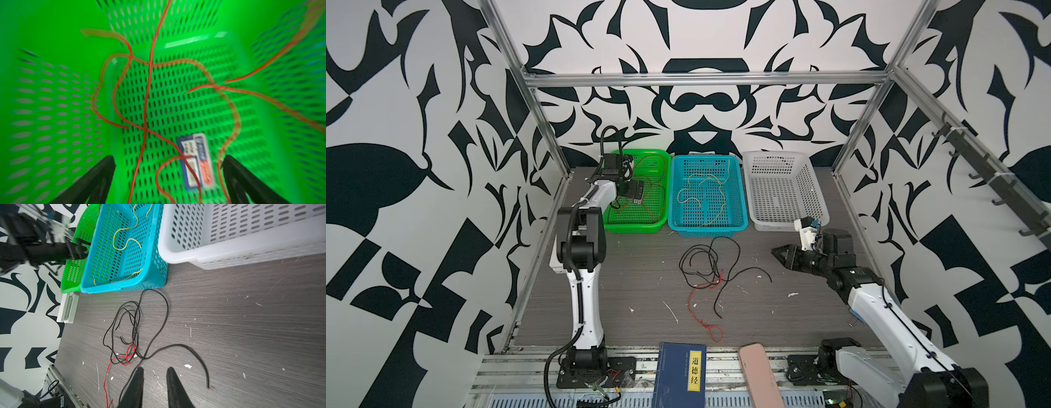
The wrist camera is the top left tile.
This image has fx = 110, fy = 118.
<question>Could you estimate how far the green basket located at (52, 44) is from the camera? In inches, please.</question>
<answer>4.0</answer>
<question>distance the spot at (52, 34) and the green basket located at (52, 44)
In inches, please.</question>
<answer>0.3</answer>
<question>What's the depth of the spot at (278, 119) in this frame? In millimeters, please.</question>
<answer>126</answer>
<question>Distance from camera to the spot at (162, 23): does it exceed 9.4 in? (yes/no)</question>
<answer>No</answer>
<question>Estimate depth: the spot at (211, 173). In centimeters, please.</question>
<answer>12.9</answer>
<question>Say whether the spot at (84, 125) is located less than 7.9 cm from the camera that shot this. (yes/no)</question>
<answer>No</answer>
